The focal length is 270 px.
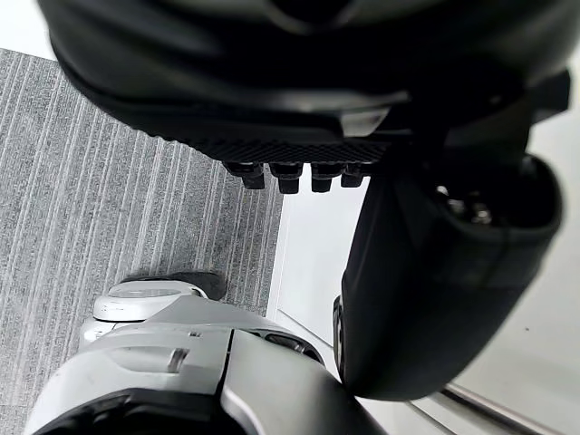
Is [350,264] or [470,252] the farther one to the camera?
[350,264]

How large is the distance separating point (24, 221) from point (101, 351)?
24.20 inches

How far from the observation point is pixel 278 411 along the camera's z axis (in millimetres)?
63

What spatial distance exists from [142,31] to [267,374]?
8.0cm

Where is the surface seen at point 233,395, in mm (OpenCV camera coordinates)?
(-16, 38, 63)

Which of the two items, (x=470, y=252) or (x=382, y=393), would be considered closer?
(x=470, y=252)

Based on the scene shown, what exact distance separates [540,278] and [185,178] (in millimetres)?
610

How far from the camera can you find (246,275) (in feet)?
2.025

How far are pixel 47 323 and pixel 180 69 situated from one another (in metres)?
0.676

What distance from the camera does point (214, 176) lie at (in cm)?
60.8

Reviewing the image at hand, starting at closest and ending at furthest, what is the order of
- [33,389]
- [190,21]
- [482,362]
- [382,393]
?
[190,21] < [382,393] < [482,362] < [33,389]

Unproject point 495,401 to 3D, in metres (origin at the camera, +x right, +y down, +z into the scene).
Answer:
(0.085, 0.075, 0.119)

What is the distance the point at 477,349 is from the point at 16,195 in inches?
28.60

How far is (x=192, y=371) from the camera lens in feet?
0.224

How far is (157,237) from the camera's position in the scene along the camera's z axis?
0.564m

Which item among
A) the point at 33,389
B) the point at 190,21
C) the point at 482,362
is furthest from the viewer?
the point at 33,389

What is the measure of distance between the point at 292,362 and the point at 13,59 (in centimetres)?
79.5

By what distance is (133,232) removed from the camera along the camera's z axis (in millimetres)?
552

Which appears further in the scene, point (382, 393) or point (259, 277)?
point (259, 277)

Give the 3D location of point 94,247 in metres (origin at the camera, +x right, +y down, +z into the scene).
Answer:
(-0.410, 0.032, 0.530)

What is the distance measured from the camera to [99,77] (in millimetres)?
49

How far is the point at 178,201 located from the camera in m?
0.582

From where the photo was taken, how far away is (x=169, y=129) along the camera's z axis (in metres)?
0.056
